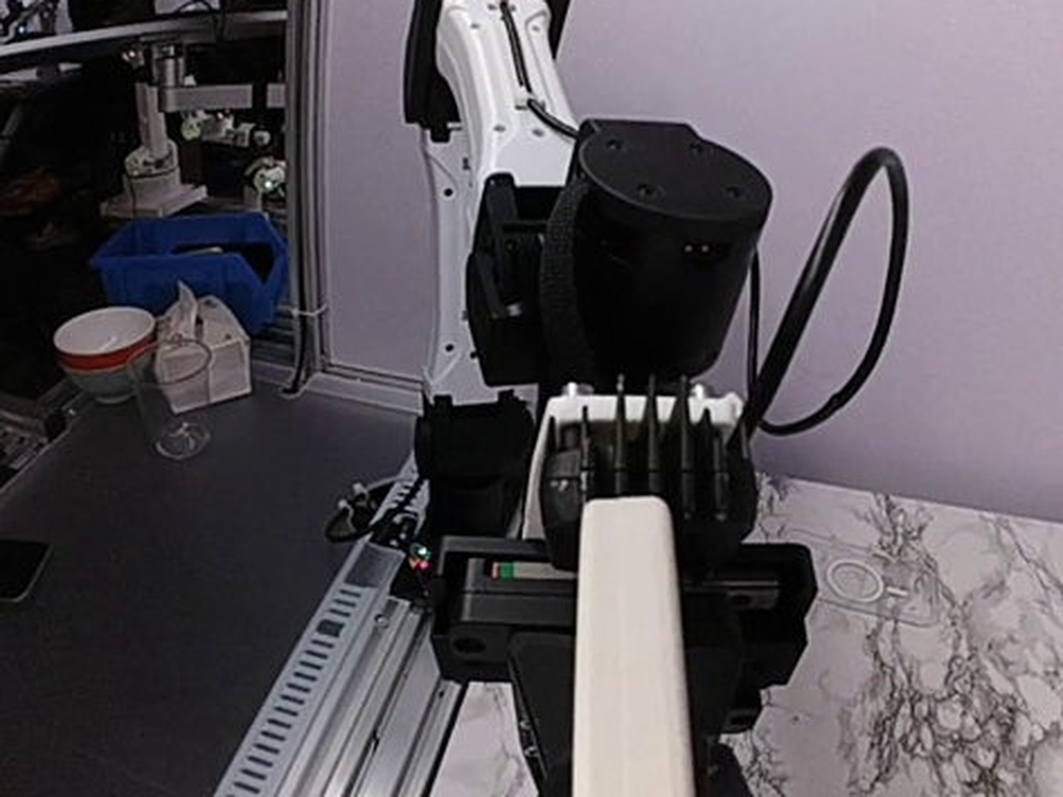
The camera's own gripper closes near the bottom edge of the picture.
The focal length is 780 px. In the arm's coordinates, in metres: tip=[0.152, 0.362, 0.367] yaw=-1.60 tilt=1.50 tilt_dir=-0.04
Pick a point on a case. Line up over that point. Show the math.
Case: at (631, 717)
Going straight down, the gripper lands at: (638, 788)
Error right in the picture ≈ -0.004 m
Error up in the picture ≈ -0.002 m
Picture right, in the arm's axes = (cos(yaw), sin(yaw)) = (cos(-1.60), sin(-1.60)) = (-0.029, -1.000)
Picture up, in the arm's axes = (-sin(yaw), cos(yaw)) = (1.000, -0.029)
Move = error right × picture right + error up × picture up = -0.004 × (-0.029, -1.000) + (-0.002) × (1.000, -0.029) = (-0.002, 0.004) m
New position = tip + move = (0.152, 0.362) + (-0.002, 0.004) = (0.150, 0.366) m
Length of the move = √((-0.002)² + 0.004²) = 0.004 m
Lined up already (within 0.02 m)? 0.004 < 0.02, so yes
